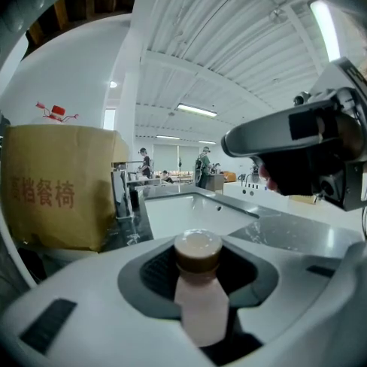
> Give me the range from the camera to the surface at [272, 110]. Give it in metres. Leave out the unit.
2.4
> What distance separates the surface at [189, 90] from the camera (metres)? Leave out the unit.
2.2
> Given the surface at [181, 91] and the surface at [168, 130], return the one farther from the camera.
surface at [168, 130]
> Please tell me the depth of the surface at [236, 168] as seen from the camera. Give it in metres. Leave out the unit.
4.8
> Can you tell if the surface at [198, 84] is closer to the camera than the surface at [171, 121]?
Yes.
> Measure how far the surface at [171, 121] and the surface at [272, 110] are from each other. Give it in metres. Leave out the unit.
3.3
> how far apart the surface at [198, 84] and the surface at [181, 91]
Give it in metres. Leave out the unit.
0.5
> How far does the surface at [168, 130] sit from the surface at [189, 90] (metres)? Leave out the unit.
2.1
